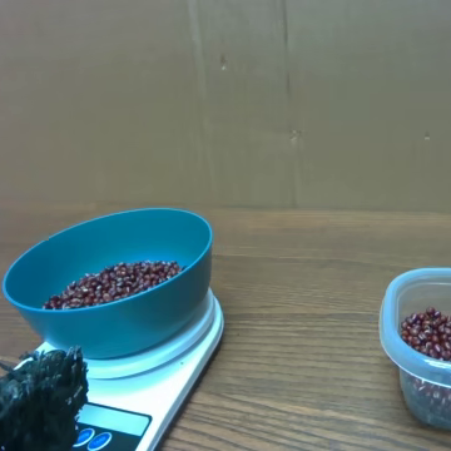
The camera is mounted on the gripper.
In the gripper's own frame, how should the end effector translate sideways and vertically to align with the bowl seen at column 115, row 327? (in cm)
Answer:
The sideways and vertical offset from the gripper's axis to the bowl seen at column 115, row 327 is 12 centimeters left and 11 centimeters down.
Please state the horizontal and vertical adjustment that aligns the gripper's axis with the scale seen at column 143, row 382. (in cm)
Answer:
The gripper should go 11 centimeters left and 17 centimeters down.
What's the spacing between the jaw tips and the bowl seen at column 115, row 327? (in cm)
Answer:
The bowl seen at column 115, row 327 is 23 centimeters away.
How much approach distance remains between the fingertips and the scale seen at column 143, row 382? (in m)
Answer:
That'd be 0.16 meters.
